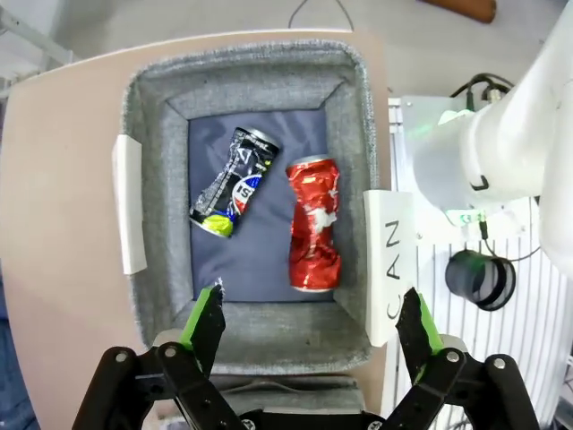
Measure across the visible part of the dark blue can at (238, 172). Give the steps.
True size ≈ 11.4 cm
Endpoints: (205, 230), (262, 132)
Apparent size = √((262 − 205)² + (230 − 132)²) = 113 px
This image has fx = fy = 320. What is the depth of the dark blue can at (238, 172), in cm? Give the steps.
Distance = focal length × true size / apparent size = 320 × 11.4 / 113 = 32.3 cm
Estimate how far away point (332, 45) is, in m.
0.254
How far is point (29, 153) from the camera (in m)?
0.383
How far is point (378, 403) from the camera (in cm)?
36.1
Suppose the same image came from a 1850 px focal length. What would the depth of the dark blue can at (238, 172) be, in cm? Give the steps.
Distance = focal length × true size / apparent size = 1850 × 11.4 / 113 = 186.6 cm
